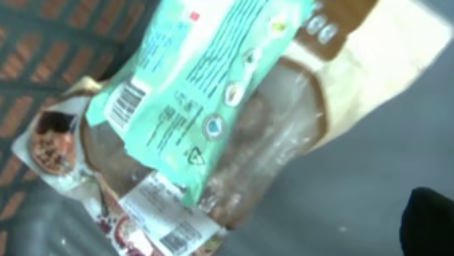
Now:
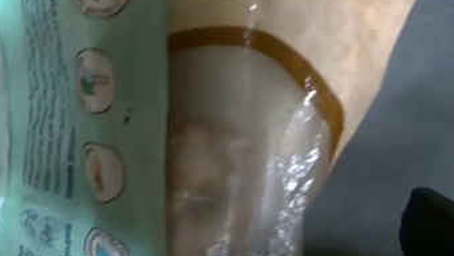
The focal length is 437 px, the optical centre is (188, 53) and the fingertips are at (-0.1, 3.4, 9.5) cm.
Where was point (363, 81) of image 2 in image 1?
[343, 122]
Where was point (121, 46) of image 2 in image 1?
[269, 52]
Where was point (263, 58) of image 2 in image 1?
[310, 87]
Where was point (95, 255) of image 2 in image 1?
[208, 125]
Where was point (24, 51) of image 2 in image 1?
[218, 28]
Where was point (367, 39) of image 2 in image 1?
[354, 106]
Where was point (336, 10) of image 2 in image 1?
[350, 86]
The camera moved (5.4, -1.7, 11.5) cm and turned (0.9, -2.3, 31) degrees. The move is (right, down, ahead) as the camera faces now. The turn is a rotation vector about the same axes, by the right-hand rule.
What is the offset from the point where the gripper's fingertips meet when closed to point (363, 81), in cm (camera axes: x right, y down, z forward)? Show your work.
Match in image 1: (343, 122)
Lens distortion: small
Corrected for the turn = (343, 122) rotated by (-0.9, 2.3, -31) degrees = (378, 34)
Shift in y = 34 - 81 = -47 px
Pixels from centre = 34 - 53 = -19 px
Depth = (focal length * move down - pixels from centre * move ahead) / shift = (437 * (-1.7) - (-19) * 11.5) / (-47) = (-742.9 - (-218.5)) / (-47) = -524.4 / (-47) = 11.2 cm
Right of the camera = (x - centre x) * depth / focal length = (363 - 188) * 11.2 / 437 = 4.5 cm
Down from the camera = (y - centre y) * depth / focal length = (81 - 53) * 11.2 / 437 = 0.7 cm
Offset = (right, down, depth) - fingertips = (4.5, 0.7, 11.2) - (-0.1, 3.4, 9.5) = (4.6, -2.7, 1.7) cm
If I closed now, would that point be between the fingertips? no
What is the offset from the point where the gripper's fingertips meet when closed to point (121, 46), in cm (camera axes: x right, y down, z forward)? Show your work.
Match in image 1: (269, 52)
Lens distortion: small
Corrected for the turn = (269, 52) rotated by (-0.9, 2.3, -31) degrees = (276, 12)
Shift in x = 276 - 121 = 155 px
Pixels from centre = 276 - 188 = 88 px
Depth = (focal length * move right - pixels from centre * move ahead) / shift = (437 * 5.4 - 88 * 11.5) / 155 = (2359.8 - 1012) / 155 = 1347.8 / 155 = 8.7 cm
Right of the camera = (x - centre x) * depth / focal length = (121 - 188) * 8.7 / 437 = -1.3 cm
Down from the camera = (y - centre y) * depth / focal length = (46 - 53) * 8.7 / 437 = -0.1 cm
Offset = (right, down, depth) - fingertips = (-1.3, -0.1, 8.7) - (-0.1, 3.4, 9.5) = (-1.2, -3.5, -0.8) cm
If I closed now, would that point be between the fingertips? no
